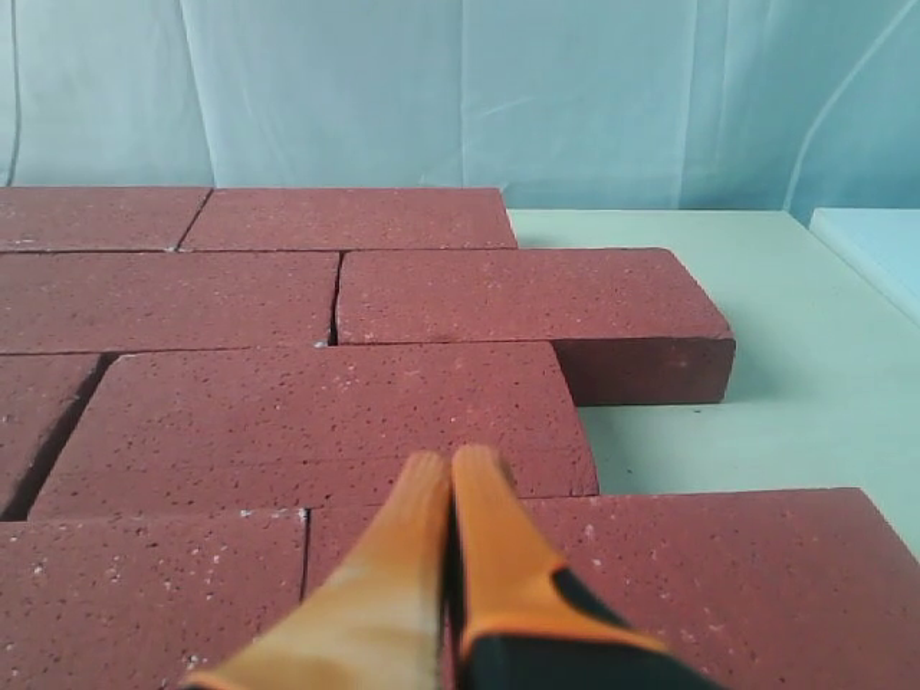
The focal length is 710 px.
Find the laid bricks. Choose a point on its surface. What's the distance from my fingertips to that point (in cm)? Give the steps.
Where the fingertips would meet: at (454, 503), depth ≈ 12.0 cm
Laid bricks: at (344, 419), depth ≈ 33.8 cm
Forward = object depth − fingertip depth = 33.8 − 12.0 = 21.8 cm
Right of the fingertips ≈ -5.4 cm
Down from the fingertips ≈ 1.8 cm
Total distance = √(forward² + right² + down²) = √(21.8² + (-5.4)² + 1.8²) = 22.5 cm
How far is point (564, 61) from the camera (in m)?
0.65
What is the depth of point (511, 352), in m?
0.39
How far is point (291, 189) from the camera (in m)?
0.58
